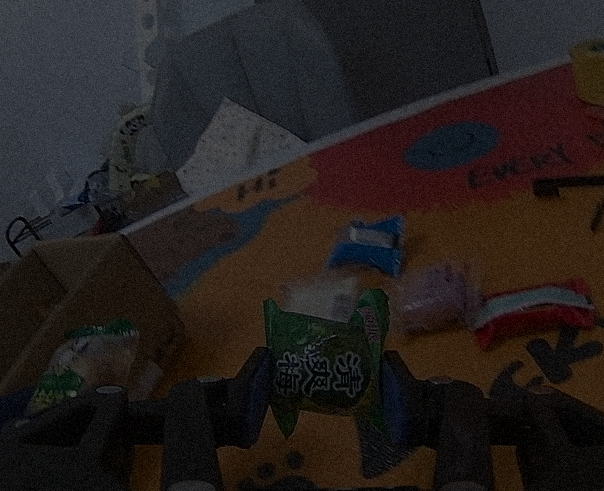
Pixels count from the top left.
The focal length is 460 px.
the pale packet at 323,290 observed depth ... 29.6 centimetres.
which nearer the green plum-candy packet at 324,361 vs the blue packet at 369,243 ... The green plum-candy packet.
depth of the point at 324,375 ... 12.9 centimetres.
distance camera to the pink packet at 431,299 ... 25.3 centimetres.
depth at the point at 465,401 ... 8.7 centimetres.
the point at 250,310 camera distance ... 35.9 centimetres.
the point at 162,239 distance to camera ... 53.7 centimetres.
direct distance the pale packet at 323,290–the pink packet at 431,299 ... 7.3 centimetres.
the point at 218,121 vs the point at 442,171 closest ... The point at 442,171.
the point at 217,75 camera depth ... 106.5 centimetres.
